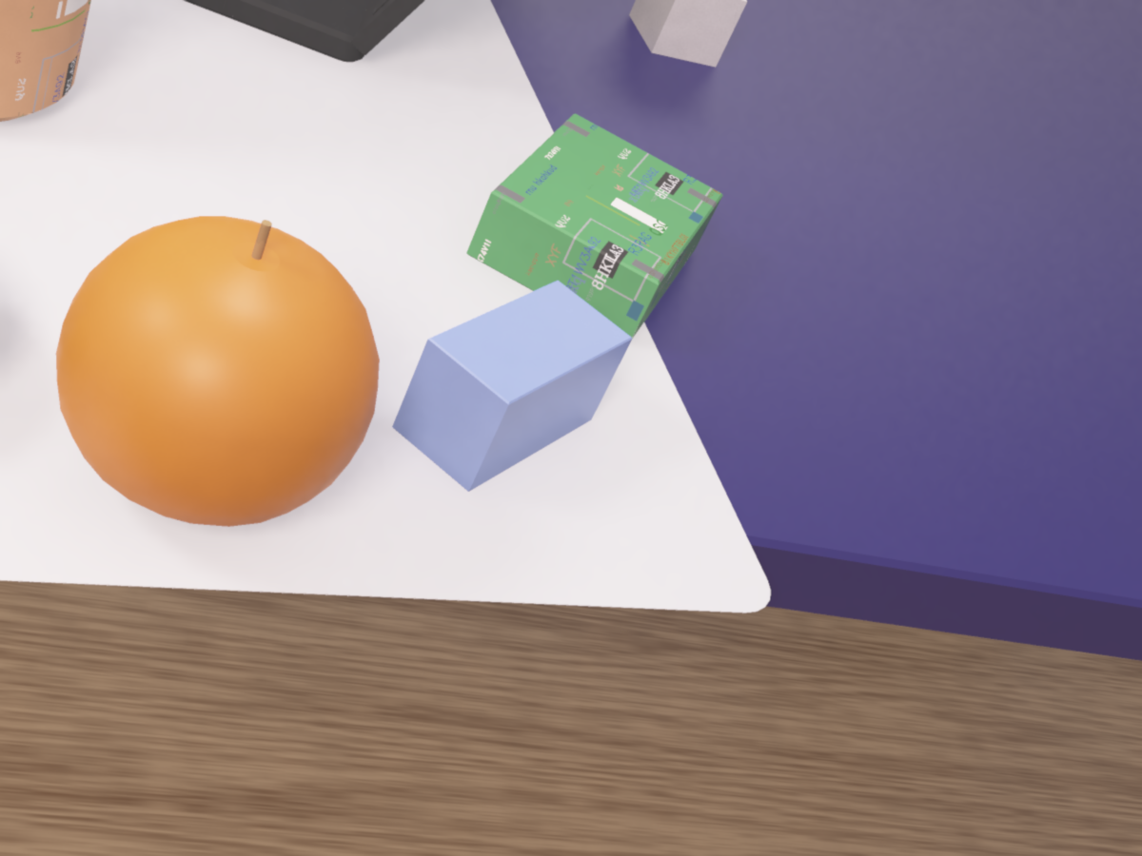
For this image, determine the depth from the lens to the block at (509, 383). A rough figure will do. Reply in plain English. The camera depth at the block at (509, 383) is 446mm.
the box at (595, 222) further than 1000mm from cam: no
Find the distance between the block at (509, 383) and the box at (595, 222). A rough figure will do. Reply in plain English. The distance of the block at (509, 383) from the box at (595, 222) is about 123mm.
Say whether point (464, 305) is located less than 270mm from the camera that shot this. no
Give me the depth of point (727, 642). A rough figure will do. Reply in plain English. In this image, the depth of point (727, 642) is roughly 1537mm.
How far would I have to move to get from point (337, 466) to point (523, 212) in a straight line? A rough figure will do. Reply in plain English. Measured point to point, point (337, 466) and point (523, 212) are 174mm apart.
